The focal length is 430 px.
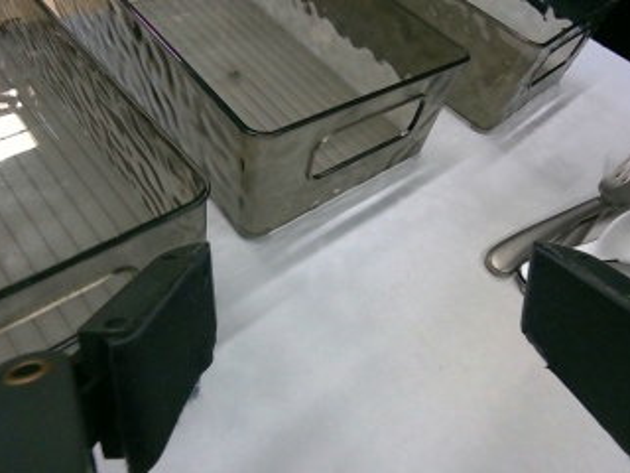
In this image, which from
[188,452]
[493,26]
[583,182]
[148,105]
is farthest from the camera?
[583,182]

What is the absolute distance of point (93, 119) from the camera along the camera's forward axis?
0.23m

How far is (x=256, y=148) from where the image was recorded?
17.8 centimetres

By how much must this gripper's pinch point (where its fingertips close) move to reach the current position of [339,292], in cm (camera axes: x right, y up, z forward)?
(-0.3, -2.3, 11.2)

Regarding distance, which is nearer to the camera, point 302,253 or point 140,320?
point 140,320

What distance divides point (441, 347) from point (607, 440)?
3.52 inches

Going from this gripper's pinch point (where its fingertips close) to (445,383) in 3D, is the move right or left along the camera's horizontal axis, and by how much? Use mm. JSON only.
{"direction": "right", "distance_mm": 47}

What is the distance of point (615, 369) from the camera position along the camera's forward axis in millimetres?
71

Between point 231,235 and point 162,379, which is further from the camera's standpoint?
point 231,235

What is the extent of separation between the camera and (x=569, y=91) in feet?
1.29

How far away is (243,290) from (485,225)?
159mm

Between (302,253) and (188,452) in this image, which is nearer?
(188,452)

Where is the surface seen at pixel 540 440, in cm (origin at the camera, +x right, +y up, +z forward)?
(10.6, -9.6, 19.4)

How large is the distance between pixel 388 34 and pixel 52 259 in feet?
0.77

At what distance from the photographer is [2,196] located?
0.729 feet

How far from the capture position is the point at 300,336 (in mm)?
206

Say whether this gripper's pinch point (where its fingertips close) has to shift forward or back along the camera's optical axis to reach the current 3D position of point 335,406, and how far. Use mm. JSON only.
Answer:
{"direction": "forward", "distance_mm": 77}

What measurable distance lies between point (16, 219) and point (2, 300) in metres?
0.12

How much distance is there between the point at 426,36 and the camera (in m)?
0.26

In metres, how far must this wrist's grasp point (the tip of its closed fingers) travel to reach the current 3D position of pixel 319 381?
0.10

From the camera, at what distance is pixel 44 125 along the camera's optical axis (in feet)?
0.83

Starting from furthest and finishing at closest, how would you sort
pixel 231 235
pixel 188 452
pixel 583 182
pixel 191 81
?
pixel 583 182, pixel 231 235, pixel 191 81, pixel 188 452

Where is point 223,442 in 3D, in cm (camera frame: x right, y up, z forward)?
(-3.7, -8.3, 17.4)

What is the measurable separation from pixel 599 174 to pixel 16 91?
0.41 metres

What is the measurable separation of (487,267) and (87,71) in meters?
0.23

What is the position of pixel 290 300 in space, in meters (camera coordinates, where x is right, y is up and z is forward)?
(-0.012, -0.032, 0.217)

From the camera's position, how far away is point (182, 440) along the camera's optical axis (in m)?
0.17
